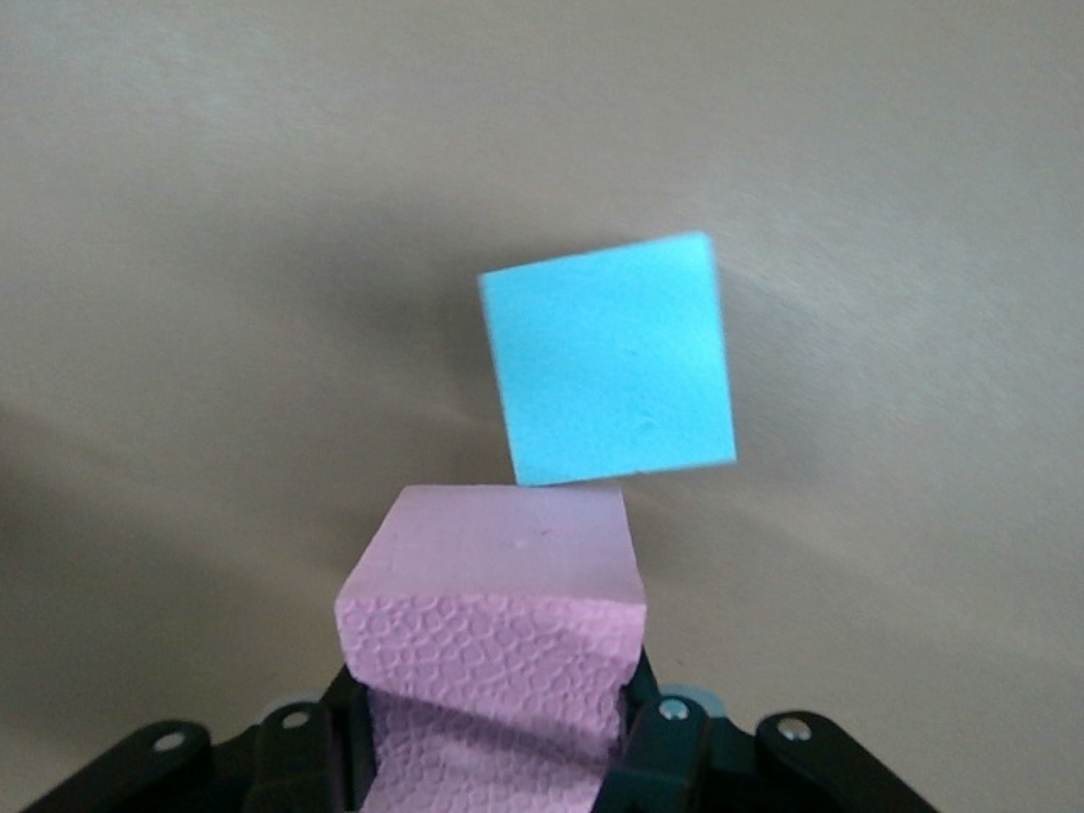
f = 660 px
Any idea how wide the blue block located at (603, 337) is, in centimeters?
5.8 cm.
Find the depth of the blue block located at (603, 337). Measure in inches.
6.5 in.
